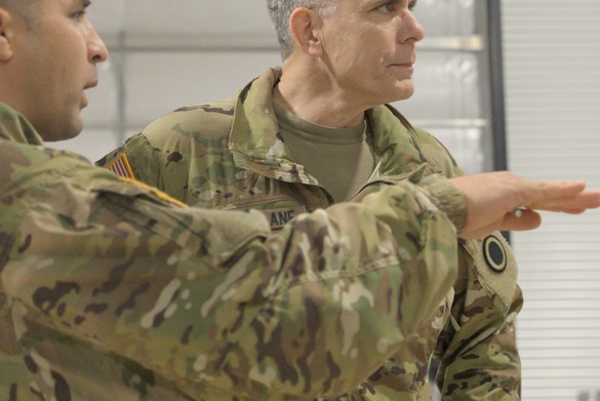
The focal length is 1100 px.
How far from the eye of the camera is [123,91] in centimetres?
865

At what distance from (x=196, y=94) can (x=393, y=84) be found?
257 inches

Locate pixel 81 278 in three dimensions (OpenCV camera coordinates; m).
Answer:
(-0.24, 0.09, 1.21)

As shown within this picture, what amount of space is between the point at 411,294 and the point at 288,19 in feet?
4.15

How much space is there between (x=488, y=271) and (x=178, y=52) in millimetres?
6793

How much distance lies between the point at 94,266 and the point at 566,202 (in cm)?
63

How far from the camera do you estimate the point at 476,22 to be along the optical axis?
360 inches

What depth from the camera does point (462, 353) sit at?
230cm

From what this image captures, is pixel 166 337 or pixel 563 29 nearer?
pixel 166 337

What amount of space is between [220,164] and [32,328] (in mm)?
950

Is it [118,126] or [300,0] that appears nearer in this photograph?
[300,0]

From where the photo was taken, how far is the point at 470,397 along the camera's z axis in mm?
2269

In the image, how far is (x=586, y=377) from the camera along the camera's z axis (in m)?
9.20

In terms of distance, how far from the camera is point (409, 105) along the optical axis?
8789 millimetres

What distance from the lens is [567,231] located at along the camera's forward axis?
9431 mm

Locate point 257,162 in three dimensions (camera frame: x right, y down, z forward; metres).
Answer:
(-0.08, -0.07, 2.12)

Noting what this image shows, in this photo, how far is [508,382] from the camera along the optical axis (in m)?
2.28

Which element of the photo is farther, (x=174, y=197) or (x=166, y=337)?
(x=174, y=197)

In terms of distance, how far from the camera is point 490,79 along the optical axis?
901 cm

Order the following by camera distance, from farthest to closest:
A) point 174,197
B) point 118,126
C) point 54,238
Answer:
point 118,126 > point 174,197 > point 54,238

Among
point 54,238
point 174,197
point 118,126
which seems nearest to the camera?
point 54,238

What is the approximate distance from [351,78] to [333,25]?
149mm

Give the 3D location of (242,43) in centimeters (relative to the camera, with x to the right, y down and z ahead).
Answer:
(-46, -126, 885)
